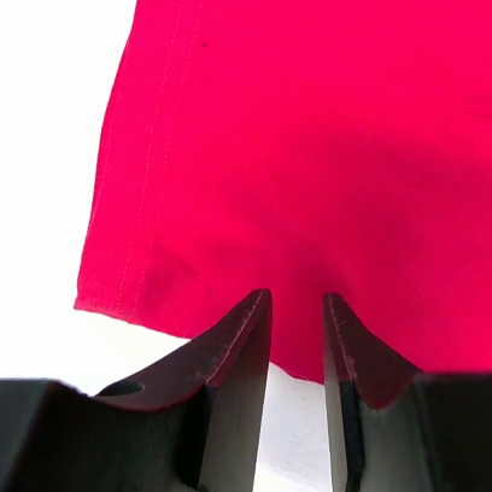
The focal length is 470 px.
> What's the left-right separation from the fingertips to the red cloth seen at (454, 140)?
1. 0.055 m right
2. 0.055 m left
1
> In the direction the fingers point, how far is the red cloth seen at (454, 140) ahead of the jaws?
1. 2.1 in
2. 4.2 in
1
